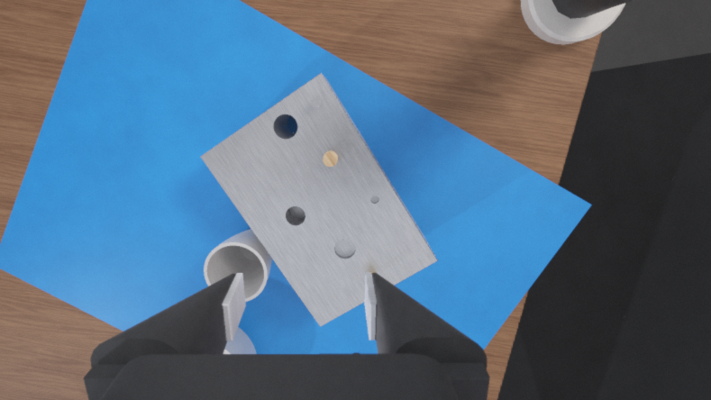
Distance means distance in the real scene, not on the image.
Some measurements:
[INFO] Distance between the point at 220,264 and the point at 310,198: 12.5 centimeters
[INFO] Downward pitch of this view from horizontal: 78°
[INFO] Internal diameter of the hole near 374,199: 0.7 centimeters
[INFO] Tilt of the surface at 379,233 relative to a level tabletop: 0°
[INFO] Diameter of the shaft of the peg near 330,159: 1.3 centimeters
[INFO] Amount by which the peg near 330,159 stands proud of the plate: 1.0 centimeters
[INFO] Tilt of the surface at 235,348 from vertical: 4°
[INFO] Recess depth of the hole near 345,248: 0.6 centimeters
